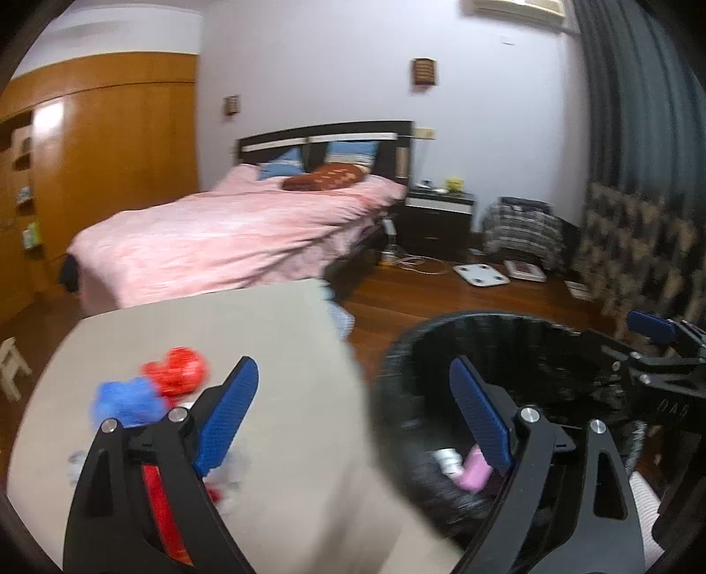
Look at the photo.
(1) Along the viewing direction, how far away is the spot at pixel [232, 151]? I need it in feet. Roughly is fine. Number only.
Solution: 9
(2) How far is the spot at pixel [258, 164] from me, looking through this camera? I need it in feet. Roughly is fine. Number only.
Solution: 8
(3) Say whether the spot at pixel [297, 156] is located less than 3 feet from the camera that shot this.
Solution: nope
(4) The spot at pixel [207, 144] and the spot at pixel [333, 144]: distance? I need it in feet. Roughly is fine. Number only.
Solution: 7
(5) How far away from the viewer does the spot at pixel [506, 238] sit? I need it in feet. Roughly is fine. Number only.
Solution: 6
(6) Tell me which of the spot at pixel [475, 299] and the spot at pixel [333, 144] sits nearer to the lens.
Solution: spot at pixel [475, 299]
